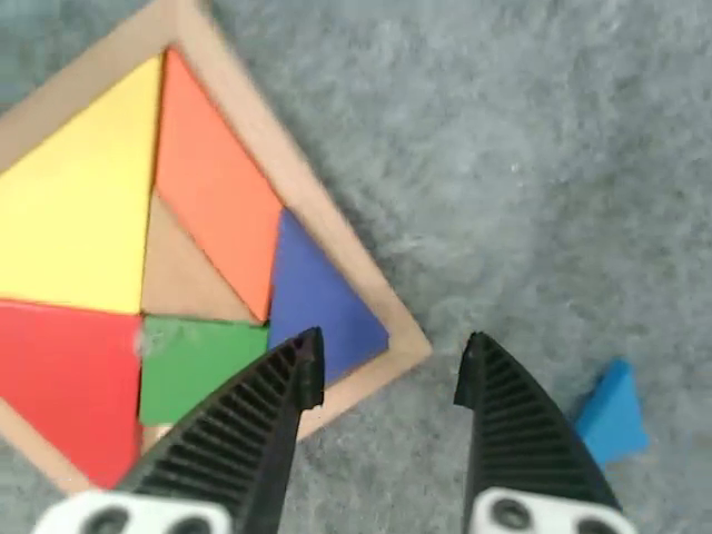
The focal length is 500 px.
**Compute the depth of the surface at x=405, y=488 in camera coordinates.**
It's about 18.8 centimeters away.

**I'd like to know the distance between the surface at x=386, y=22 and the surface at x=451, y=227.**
It comes to 6.4 centimeters.

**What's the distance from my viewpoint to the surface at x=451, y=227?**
The camera is 16.3 centimeters from the surface at x=451, y=227.

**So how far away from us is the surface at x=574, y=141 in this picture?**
Approximately 15.9 centimeters.

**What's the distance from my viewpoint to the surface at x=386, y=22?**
14.5 centimeters from the camera.

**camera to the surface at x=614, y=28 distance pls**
The surface at x=614, y=28 sits about 15.1 centimeters away.

